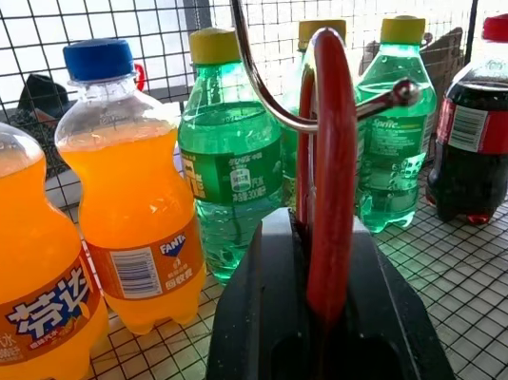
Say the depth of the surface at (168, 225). About 218 mm.
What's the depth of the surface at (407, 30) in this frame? About 275 mm.
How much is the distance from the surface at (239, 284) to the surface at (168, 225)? About 157 mm.
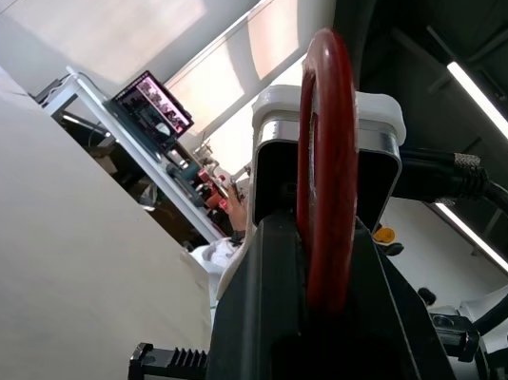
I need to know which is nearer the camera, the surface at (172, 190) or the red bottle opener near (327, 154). The red bottle opener near (327, 154).
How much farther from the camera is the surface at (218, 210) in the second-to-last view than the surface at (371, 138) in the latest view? 132 mm.
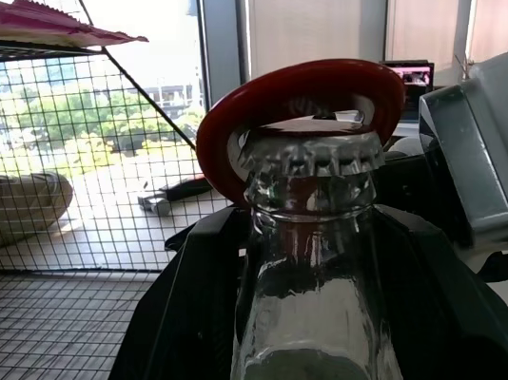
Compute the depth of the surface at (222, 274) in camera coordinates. About 79 mm.
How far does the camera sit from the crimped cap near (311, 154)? About 70 mm.
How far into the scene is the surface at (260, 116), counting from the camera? About 78 mm.
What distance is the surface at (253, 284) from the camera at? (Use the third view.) About 85 mm.
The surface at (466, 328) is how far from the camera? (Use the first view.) About 238 mm.
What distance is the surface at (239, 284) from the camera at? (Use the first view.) About 69 mm.
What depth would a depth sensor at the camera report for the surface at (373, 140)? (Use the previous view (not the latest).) About 119 mm.
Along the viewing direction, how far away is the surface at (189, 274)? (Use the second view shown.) About 540 mm.
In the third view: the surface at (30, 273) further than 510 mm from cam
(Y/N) N.
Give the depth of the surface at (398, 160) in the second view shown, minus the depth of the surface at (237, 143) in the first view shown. -115 mm.
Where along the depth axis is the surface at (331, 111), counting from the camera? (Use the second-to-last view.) About 60 mm.
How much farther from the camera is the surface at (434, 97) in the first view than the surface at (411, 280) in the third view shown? 229 mm.
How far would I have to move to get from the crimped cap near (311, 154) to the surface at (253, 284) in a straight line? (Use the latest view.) About 34 mm.
